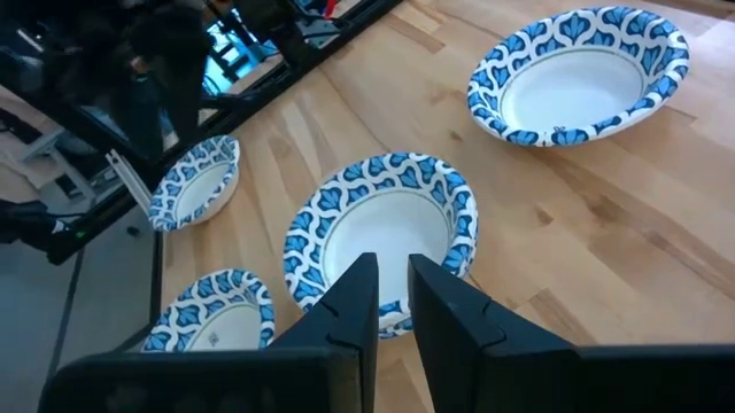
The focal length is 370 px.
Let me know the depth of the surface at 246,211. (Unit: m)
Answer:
0.549 m
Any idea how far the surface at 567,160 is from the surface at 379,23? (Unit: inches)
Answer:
19.0 in
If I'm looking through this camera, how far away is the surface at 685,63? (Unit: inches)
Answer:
11.9 in
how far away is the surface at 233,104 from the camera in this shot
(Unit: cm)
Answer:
70.9 cm
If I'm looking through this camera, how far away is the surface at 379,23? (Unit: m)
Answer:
0.694 m
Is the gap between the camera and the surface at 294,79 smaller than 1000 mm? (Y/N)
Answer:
Y
